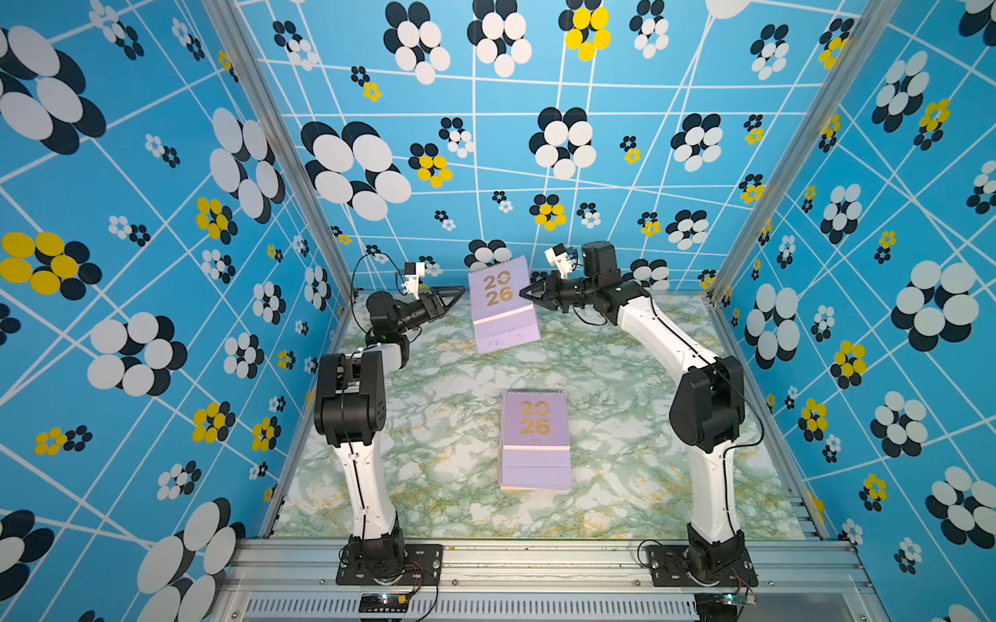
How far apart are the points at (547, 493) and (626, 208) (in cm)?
75.7
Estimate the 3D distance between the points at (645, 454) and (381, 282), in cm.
92.6
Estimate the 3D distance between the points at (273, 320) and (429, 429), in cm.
44.3
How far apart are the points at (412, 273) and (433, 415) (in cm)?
35.7
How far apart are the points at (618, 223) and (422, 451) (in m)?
0.800
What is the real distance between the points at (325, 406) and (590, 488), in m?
0.583
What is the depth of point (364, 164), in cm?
94.4
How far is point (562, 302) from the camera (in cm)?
81.5
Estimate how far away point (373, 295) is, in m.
0.792
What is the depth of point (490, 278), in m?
0.916
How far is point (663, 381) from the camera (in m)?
1.025
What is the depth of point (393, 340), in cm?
85.0
